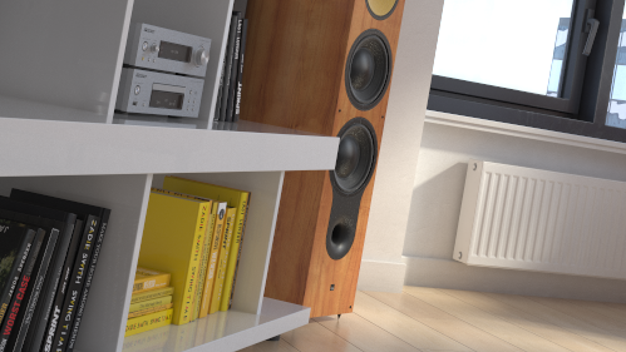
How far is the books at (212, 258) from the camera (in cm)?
243.4
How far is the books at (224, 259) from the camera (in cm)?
254.0
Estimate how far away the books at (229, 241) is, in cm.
256.8
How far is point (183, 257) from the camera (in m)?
2.37
